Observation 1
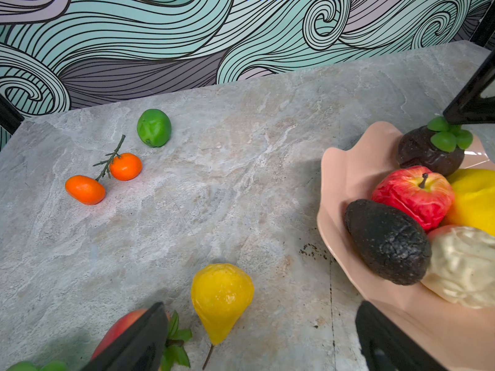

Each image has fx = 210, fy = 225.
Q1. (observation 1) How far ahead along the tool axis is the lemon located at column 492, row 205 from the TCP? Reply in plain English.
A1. That'd be 10.2 cm.

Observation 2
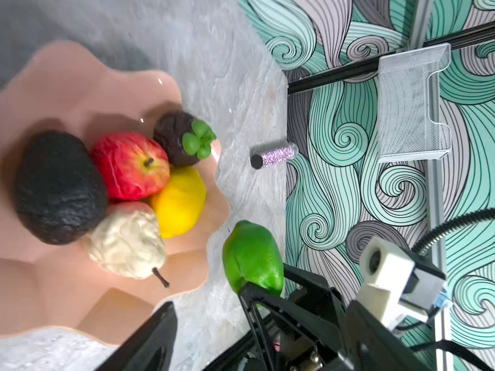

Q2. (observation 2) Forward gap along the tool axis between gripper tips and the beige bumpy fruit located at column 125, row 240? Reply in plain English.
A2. Roughly 8.5 cm ahead of the tips.

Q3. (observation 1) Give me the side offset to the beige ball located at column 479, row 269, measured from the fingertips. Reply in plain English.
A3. Approximately 16.4 cm to the right.

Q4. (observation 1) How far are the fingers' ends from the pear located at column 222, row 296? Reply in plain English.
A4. That's about 9.2 cm.

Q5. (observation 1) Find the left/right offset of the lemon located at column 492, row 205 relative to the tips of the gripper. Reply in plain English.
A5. That's 21.6 cm to the right.

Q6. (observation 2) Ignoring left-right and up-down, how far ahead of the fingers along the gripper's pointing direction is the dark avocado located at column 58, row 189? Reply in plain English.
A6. That'd be 7.2 cm.

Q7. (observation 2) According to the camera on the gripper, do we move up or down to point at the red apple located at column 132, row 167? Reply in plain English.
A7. Up, in its own frame.

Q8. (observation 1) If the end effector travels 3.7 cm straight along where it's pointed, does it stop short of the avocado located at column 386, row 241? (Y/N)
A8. Y

